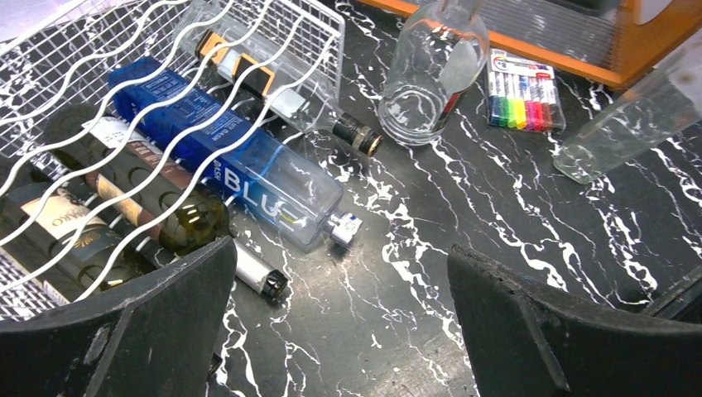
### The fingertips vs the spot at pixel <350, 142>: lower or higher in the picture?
lower

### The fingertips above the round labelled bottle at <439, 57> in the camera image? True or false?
false

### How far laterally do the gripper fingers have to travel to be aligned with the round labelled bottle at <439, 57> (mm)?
96 millimetres to the right

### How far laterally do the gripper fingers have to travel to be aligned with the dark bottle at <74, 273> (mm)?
233 millimetres to the left

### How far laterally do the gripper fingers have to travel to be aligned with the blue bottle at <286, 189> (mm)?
56 millimetres to the left

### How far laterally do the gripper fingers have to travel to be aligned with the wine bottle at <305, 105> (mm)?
42 millimetres to the left

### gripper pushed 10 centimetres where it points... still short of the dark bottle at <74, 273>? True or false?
false

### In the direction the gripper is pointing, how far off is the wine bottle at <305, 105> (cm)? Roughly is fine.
~26 centimetres

